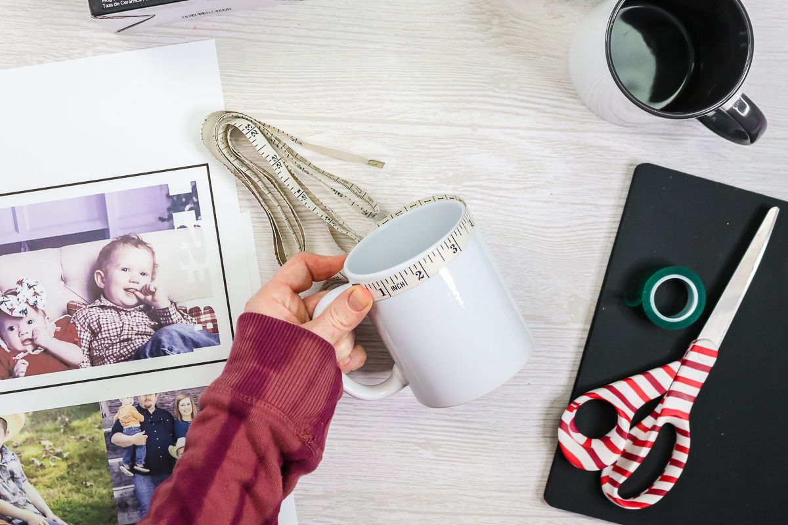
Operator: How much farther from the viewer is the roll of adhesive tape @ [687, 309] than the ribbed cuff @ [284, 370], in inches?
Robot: 2.4 in
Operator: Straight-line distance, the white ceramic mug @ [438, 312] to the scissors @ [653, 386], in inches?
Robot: 7.4 in
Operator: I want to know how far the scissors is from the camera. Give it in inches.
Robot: 15.7 in
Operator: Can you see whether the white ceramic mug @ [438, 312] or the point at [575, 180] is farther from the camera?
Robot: the point at [575, 180]
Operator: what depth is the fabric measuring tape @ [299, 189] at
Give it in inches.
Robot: 16.3 in
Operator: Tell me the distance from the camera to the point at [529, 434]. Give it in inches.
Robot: 16.4 in
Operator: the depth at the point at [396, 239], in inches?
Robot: 14.1 in
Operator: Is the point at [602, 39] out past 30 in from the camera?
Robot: no
